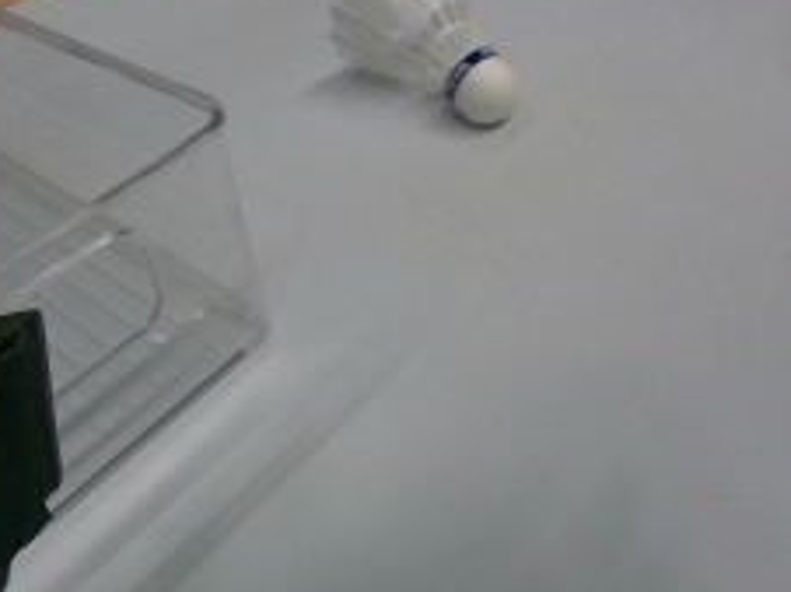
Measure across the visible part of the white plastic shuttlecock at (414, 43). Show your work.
Actual size ≈ 4.8 cm
Edges: (365, 69), (467, 16)
Size in pixels = √((467 - 365)² + (69 - 16)²) = 115 px
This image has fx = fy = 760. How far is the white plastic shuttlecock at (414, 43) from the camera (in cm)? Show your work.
Distance from the camera = focal length × actual size / size in pixels = 760 × 4.8 / 115 = 31.7 cm
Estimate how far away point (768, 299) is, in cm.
23.2
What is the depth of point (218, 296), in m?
0.21
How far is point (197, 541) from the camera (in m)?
0.19
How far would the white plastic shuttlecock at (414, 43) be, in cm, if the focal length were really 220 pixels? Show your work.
Distance from the camera = focal length × actual size / size in pixels = 220 × 4.8 / 115 = 9.2 cm
